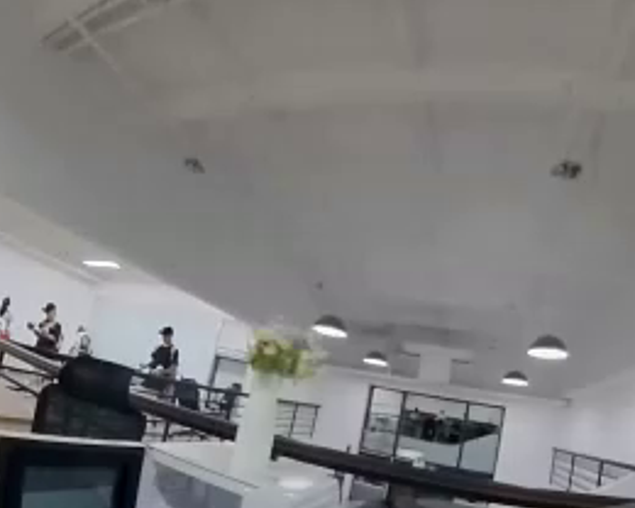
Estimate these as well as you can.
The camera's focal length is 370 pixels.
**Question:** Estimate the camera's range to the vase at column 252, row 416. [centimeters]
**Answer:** 83.3 cm

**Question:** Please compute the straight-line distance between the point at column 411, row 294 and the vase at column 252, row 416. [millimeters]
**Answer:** 4458 mm

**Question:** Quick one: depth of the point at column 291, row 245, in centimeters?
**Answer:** 488.5 cm

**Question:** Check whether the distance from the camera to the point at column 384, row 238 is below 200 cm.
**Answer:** no

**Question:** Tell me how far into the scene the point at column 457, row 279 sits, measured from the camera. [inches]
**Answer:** 173.8 in

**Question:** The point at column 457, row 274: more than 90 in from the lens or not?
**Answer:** yes

